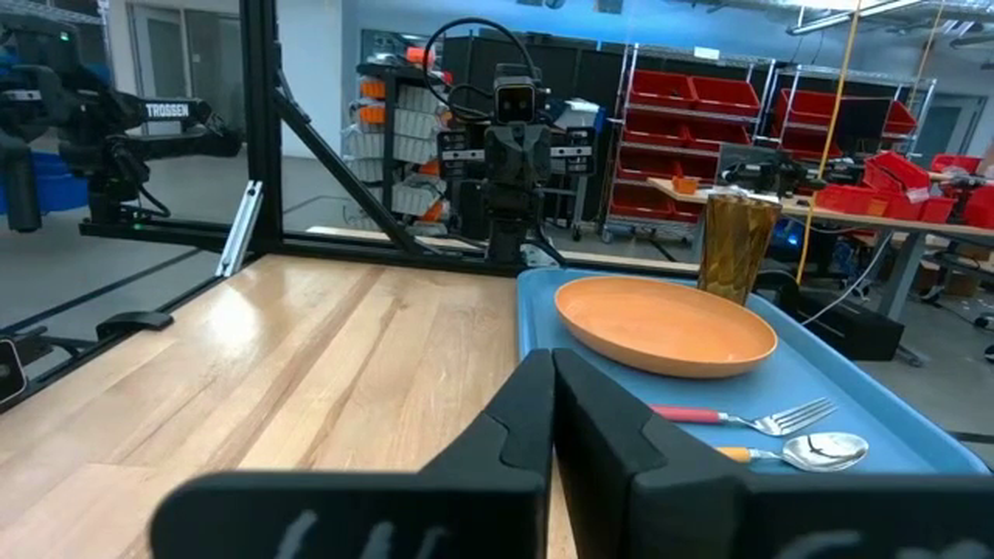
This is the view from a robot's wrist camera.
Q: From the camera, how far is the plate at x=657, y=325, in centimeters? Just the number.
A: 61.4
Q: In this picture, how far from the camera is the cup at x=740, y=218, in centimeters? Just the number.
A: 62.2
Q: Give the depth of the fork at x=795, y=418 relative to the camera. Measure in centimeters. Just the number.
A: 45.2
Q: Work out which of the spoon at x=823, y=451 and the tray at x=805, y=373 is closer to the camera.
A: spoon
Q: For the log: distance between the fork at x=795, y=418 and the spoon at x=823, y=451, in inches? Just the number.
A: 3.0
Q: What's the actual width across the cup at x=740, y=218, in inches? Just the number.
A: 3.0
